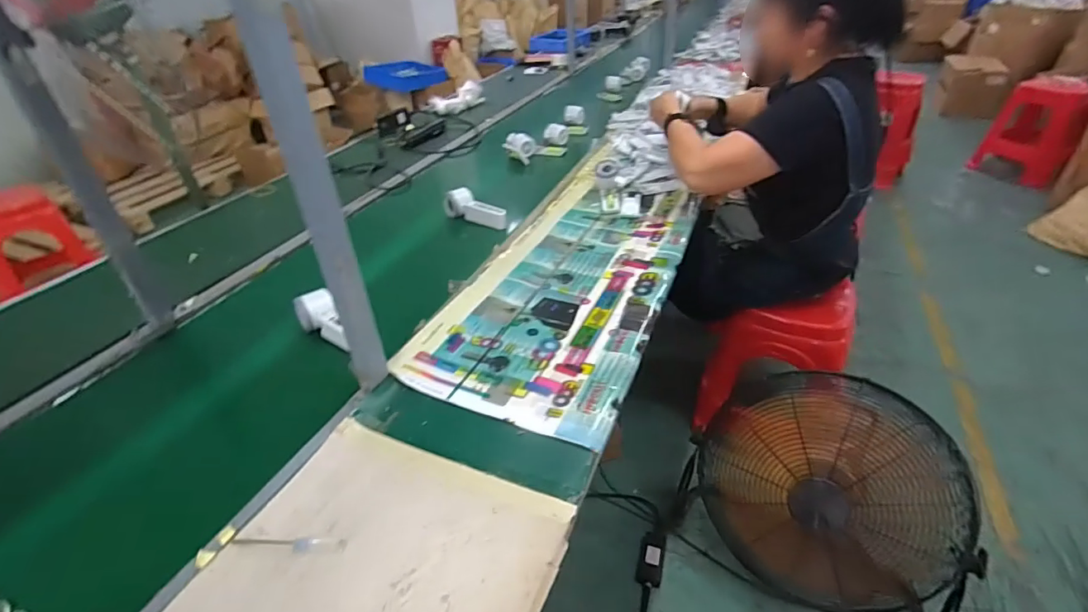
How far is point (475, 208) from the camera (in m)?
1.12
